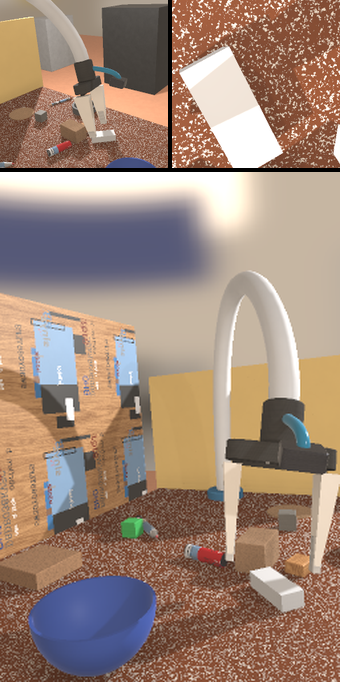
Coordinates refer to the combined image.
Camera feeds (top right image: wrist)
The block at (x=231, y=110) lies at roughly 5.8 inches from the camera.
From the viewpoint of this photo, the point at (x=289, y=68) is 6.9 inches away.
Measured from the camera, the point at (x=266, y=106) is 6.9 inches away.
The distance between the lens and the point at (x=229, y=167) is 6.8 inches.
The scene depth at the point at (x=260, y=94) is 6.8 inches.
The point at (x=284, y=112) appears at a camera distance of 7.1 inches.
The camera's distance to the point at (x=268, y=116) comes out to 7.0 inches.
